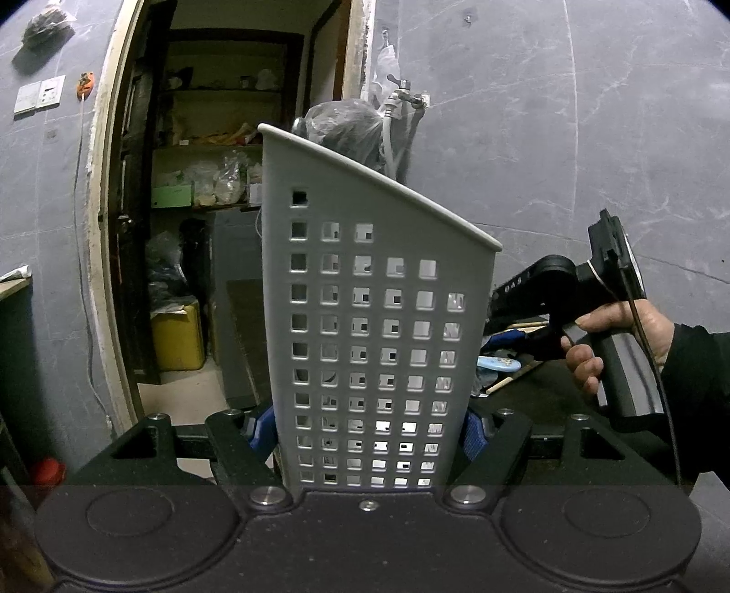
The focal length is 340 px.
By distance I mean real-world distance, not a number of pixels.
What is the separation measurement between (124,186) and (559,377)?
165.9 cm

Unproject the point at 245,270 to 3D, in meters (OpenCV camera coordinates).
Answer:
(-0.427, -0.165, 1.225)

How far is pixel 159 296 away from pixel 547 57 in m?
1.75

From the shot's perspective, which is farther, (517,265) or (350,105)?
(350,105)

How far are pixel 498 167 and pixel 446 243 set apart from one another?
64.4 centimetres

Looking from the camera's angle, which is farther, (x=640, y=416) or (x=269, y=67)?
(x=269, y=67)

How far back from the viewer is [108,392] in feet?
2.56

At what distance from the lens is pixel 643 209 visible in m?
0.35

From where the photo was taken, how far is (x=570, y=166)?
45.7 centimetres

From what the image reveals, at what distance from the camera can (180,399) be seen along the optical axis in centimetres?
140.1

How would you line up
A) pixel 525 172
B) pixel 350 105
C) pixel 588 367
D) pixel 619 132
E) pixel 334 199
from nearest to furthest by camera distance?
pixel 334 199 → pixel 588 367 → pixel 619 132 → pixel 525 172 → pixel 350 105

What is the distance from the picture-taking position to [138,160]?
46.17 inches

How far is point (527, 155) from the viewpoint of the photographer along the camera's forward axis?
1.763 ft

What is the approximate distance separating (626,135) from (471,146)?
1.218ft

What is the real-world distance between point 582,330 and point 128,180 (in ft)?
5.41

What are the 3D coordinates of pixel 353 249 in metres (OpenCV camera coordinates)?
(-0.002, -0.016, 0.082)

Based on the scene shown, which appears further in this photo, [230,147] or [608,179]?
[230,147]

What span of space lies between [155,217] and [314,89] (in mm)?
1120

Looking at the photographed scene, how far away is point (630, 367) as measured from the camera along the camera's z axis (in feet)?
0.64

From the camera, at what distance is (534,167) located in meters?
0.53

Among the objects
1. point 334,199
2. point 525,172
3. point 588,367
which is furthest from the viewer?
point 525,172

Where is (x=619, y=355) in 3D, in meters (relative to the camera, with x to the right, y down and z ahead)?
(0.196, 0.031, 0.207)

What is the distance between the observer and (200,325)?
164.9 cm
